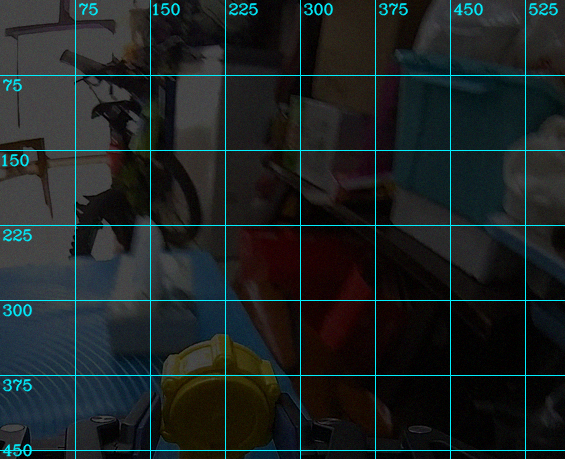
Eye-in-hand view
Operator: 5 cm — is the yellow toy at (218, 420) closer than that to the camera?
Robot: No
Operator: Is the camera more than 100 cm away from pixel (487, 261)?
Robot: No
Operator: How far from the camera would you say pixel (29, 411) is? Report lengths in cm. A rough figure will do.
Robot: 29 cm
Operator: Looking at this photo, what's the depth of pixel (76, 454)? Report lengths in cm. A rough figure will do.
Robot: 7 cm
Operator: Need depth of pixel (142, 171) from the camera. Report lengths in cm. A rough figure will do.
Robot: 104 cm
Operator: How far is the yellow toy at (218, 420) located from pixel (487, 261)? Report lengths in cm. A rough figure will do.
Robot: 66 cm
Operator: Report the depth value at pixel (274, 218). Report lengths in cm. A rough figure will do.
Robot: 132 cm
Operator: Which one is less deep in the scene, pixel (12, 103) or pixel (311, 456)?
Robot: Pixel (311, 456)
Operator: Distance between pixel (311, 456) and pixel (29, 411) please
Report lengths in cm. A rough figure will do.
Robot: 33 cm
